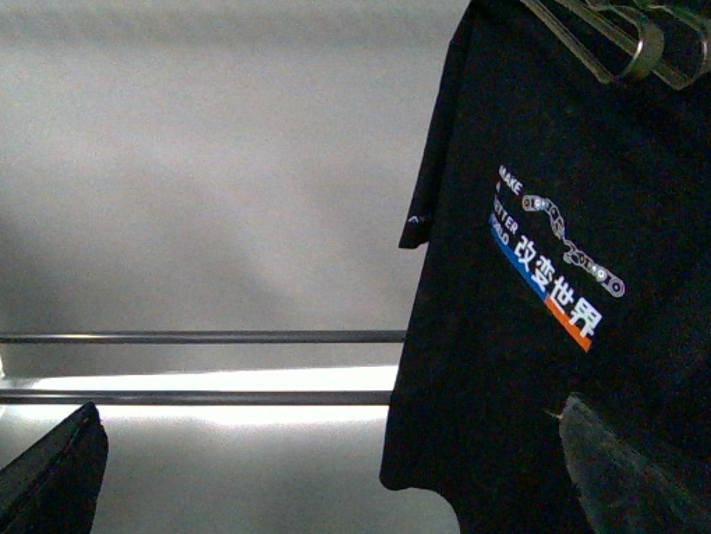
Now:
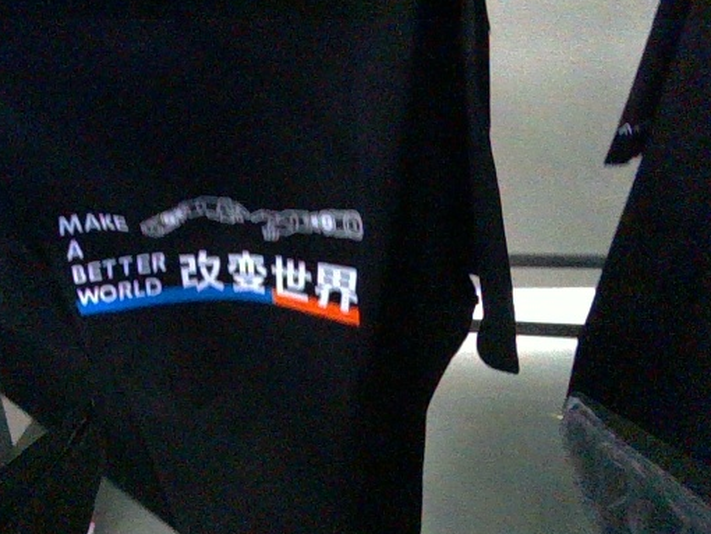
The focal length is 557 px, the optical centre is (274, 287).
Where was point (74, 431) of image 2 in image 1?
on the gripper
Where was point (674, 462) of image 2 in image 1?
on the gripper
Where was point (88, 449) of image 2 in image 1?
on the gripper
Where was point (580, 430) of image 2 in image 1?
on the gripper
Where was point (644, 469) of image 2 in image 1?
on the gripper
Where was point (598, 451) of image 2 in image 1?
on the gripper
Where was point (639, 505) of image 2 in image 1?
on the gripper
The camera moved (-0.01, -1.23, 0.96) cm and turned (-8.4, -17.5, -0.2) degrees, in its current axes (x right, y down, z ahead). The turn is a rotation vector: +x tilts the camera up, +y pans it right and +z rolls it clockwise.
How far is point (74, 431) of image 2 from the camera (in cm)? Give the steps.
In image 1: it moves with the camera, so can't triangulate
Depth by eye ≈ 9.3 cm
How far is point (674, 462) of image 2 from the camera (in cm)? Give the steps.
In image 1: it moves with the camera, so can't triangulate
Depth by eye ≈ 8.1 cm
